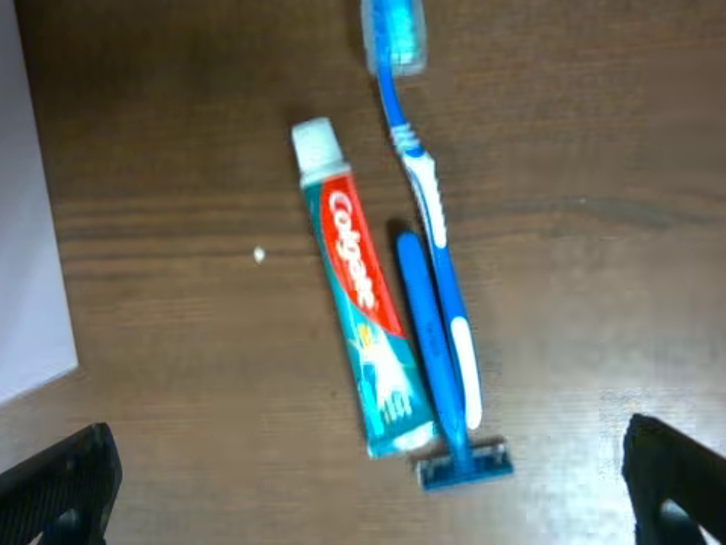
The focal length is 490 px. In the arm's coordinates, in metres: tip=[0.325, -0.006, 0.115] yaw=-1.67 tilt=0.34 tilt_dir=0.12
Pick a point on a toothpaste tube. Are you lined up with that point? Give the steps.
Toothpaste tube: at (357, 305)
Where the gripper would land: (374, 328)
Error right in the picture ≈ -0.006 m
Error up in the picture ≈ 0.010 m
Picture right, in the arm's axes = (cos(yaw), sin(yaw)) = (cos(-1.67), sin(-1.67)) = (-0.099, -0.995)
Picture up, in the arm's axes = (-sin(yaw), cos(yaw)) = (0.995, -0.099)
Move = error right * picture right + error up * picture up = -0.006 * (-0.099, -0.995) + 0.010 * (0.995, -0.099) = (0.011, 0.005) m
Target = tip + move = (0.325, -0.006) + (0.011, 0.005) = (0.336, -0.001) m
Distance to move = sqrt(0.011^2 + 0.005^2) = 0.012 m
Lined up (within 0.02 m)? 0.012 < 0.02, so yes
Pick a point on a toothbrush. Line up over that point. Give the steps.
Toothbrush: at (425, 199)
Where the gripper would land: (374, 328)
Error right in the picture ≈ 0.021 m
Error up in the picture ≈ 0.053 m
Picture right, in the arm's axes = (cos(yaw), sin(yaw)) = (cos(-1.67), sin(-1.67)) = (-0.099, -0.995)
Picture up, in the arm's axes = (-sin(yaw), cos(yaw)) = (0.995, -0.099)
Move = error right * picture right + error up * picture up = 0.021 * (-0.099, -0.995) + 0.053 * (0.995, -0.099) = (0.051, -0.026) m
Target = tip + move = (0.325, -0.006) + (0.051, -0.026) = (0.376, -0.032) m
Distance to move = sqrt(0.051^2 + (-0.026)^2) = 0.057 m
Lined up before moving (within 0.02 m)? 0.057 >= 0.02, so no
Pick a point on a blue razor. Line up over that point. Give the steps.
Blue razor: at (440, 395)
Where the gripper would land: (374, 328)
Error right in the picture ≈ 0.029 m
Error up in the picture ≈ -0.029 m
Picture right, in the arm's axes = (cos(yaw), sin(yaw)) = (cos(-1.67), sin(-1.67)) = (-0.099, -0.995)
Picture up, in the arm's axes = (-sin(yaw), cos(yaw)) = (0.995, -0.099)
Move = error right * picture right + error up * picture up = 0.029 * (-0.099, -0.995) + (-0.029) * (0.995, -0.099) = (-0.032, -0.026) m
Target = tip + move = (0.325, -0.006) + (-0.032, -0.026) = (0.293, -0.032) m
Distance to move = sqrt((-0.032)^2 + (-0.026)^2) = 0.041 m
Lined up before moving (within 0.02 m)? 0.041 >= 0.02, so no
